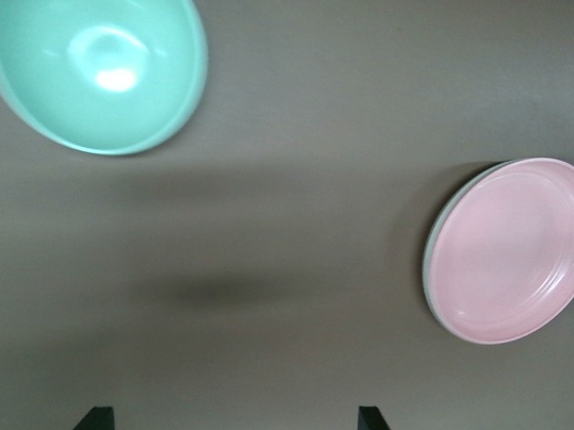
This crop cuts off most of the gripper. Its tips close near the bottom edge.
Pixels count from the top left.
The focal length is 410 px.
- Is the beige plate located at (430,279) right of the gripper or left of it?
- To line up with the beige plate located at (430,279), the gripper must shift right.
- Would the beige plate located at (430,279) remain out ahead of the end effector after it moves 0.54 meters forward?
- No.
